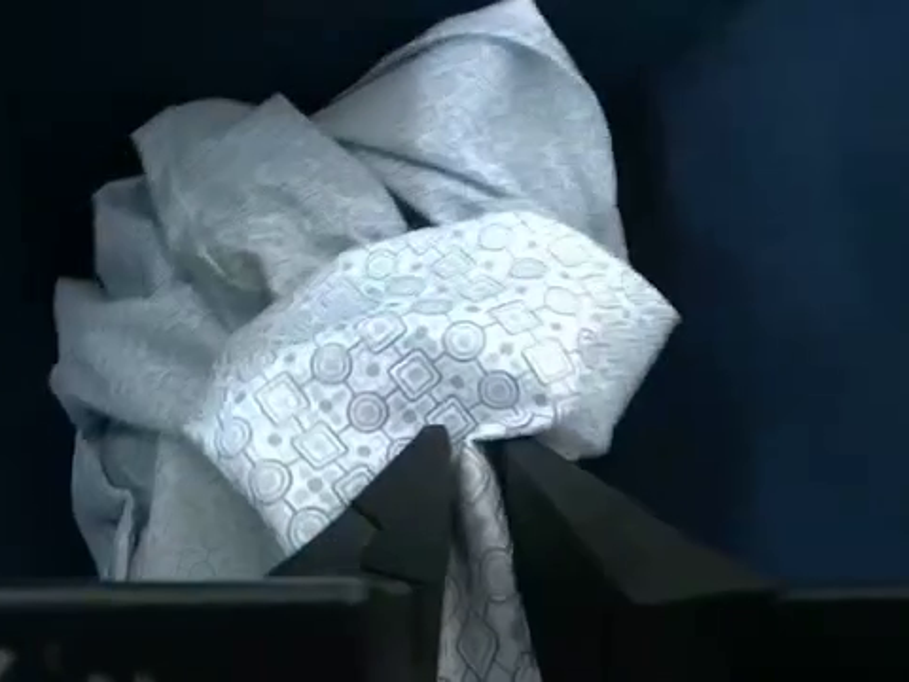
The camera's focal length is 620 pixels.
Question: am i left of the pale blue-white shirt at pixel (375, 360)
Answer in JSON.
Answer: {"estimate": false}

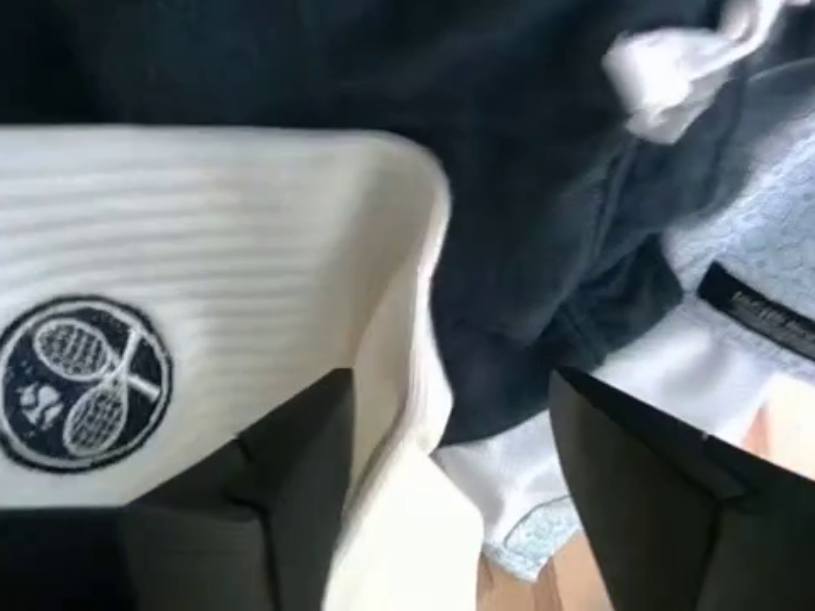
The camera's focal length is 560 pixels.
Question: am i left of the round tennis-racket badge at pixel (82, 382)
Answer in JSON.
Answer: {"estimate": false}

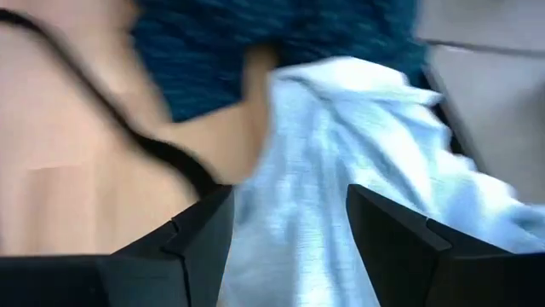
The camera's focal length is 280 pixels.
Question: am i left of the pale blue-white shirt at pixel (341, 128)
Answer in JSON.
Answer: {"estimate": true}

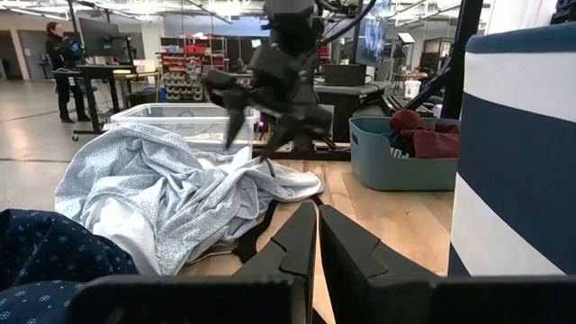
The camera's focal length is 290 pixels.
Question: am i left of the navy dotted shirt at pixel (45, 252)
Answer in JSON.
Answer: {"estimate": false}

